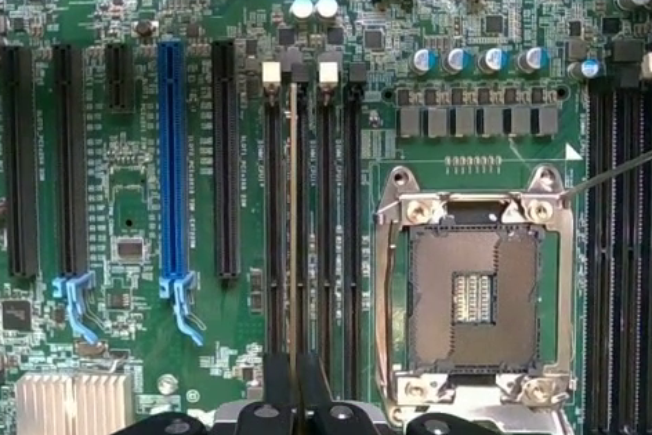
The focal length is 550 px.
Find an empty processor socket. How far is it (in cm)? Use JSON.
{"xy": [475, 296], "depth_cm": 21.2}
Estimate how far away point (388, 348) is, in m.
0.21
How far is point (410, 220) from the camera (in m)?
0.21
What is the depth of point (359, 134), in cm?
20.9
